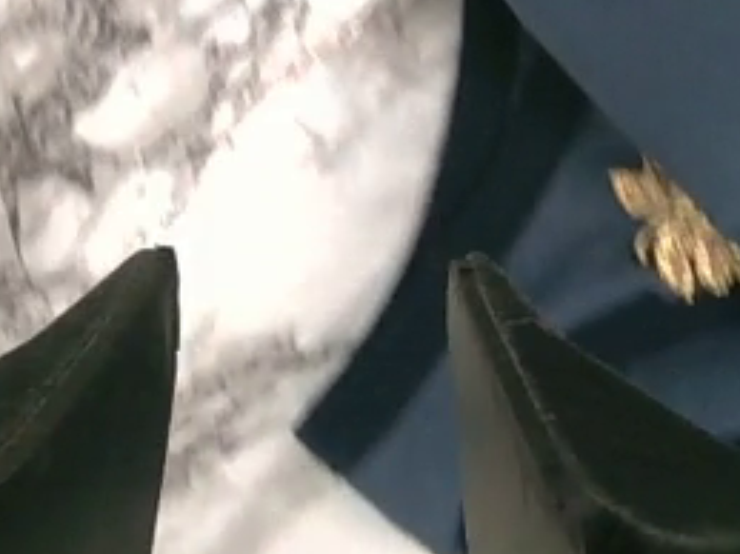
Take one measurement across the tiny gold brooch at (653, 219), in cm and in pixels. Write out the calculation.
Real size ≈ 3.8 cm
Edge pixels: (613, 181), (727, 289)
Size in pixels = √((727 - 613)² + (289 - 181)²) = 157 px
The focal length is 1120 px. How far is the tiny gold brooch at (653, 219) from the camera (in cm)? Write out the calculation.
Depth = focal length × real size / size in pixels = 1120 × 3.8 / 157 = 27.1 cm
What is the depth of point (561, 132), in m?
0.28
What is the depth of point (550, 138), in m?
0.28
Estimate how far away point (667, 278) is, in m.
0.28
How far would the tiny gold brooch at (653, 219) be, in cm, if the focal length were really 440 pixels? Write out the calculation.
Depth = focal length × real size / size in pixels = 440 × 3.8 / 157 = 10.6 cm
